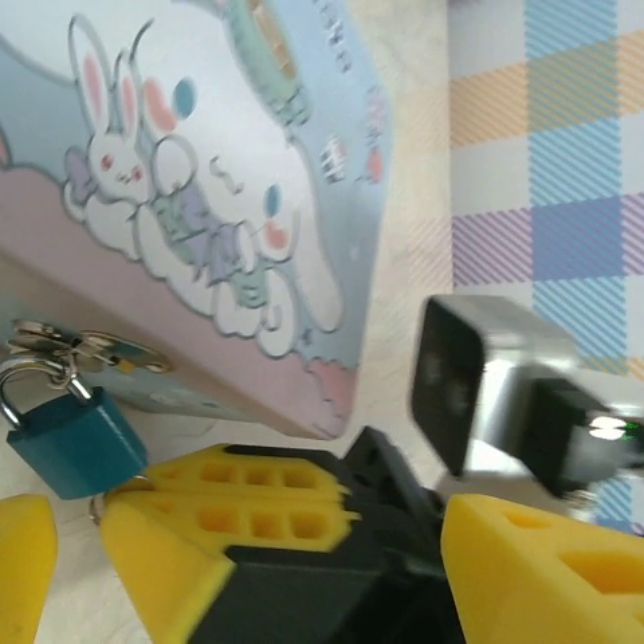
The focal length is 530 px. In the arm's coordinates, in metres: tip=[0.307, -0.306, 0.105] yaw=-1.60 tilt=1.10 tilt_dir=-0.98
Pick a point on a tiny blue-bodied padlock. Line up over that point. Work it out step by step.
Tiny blue-bodied padlock: at (75, 440)
Where the gripper would land: (39, 486)
Error right in the image: about 0.002 m
Error up in the image: about 0.011 m
Image right, in the arm's axes = (cos(yaw), sin(yaw)) = (cos(-1.60), sin(-1.60)) = (-0.029, -1.000)
Image up, in the arm's axes = (-sin(yaw), cos(yaw)) = (1.000, -0.029)
Move = error right * image right + error up * image up = 0.002 * (-0.029, -1.000) + 0.011 * (1.000, -0.029) = (0.011, -0.002) m
New position = tip + move = (0.307, -0.306) + (0.011, -0.002) = (0.318, -0.308) m
Length of the move = sqrt(0.011^2 + (-0.002)^2) = 0.011 m
Lined up to begin with (within 0.02 m)? 0.011 < 0.02, so yes
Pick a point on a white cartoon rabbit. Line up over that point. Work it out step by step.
White cartoon rabbit: at (227, 176)
Where the gripper would land: (39, 486)
Error right in the image: about 0.009 m
Error up in the image: about 0.068 m
Image right, in the arm's axes = (cos(yaw), sin(yaw)) = (cos(-1.60), sin(-1.60)) = (-0.029, -1.000)
Image up, in the arm's axes = (-sin(yaw), cos(yaw)) = (1.000, -0.029)
Move = error right * image right + error up * image up = 0.009 * (-0.029, -1.000) + 0.068 * (1.000, -0.029) = (0.068, -0.011) m
New position = tip + move = (0.307, -0.306) + (0.068, -0.011) = (0.375, -0.317) m
Length of the move = sqrt(0.068^2 + (-0.011)^2) = 0.069 m
Lined up to begin with (within 0.02 m)? 0.069 >= 0.02, so no
